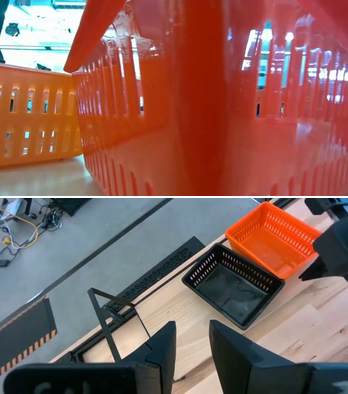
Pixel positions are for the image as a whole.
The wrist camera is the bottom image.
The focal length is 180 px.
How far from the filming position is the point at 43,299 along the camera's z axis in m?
1.85

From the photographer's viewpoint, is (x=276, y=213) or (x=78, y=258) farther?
(x=78, y=258)

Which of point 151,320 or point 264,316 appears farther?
point 151,320

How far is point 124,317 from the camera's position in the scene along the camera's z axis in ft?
1.53

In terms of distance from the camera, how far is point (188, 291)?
16.31 inches

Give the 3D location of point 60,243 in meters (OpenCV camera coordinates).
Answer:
(-1.397, -0.662, 2.128)

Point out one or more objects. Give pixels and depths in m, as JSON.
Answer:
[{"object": "shelf", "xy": [179, 309], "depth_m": 0.403}, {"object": "black basket", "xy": [233, 291], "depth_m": 0.384}, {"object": "orange basket", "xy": [272, 238], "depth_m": 0.408}]

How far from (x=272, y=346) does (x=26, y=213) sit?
3.37 metres

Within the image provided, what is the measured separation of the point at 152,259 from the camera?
1.62m

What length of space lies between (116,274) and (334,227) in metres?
1.68

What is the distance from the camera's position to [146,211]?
189.2cm

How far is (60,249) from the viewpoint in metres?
2.09

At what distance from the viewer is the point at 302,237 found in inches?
14.19

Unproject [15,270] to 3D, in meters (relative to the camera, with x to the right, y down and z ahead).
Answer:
(-2.015, -0.348, 2.198)

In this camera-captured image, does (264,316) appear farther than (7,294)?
No

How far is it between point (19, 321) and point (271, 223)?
239.2 cm

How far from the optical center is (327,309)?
36.0 cm

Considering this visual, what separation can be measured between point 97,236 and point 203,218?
3.898 feet
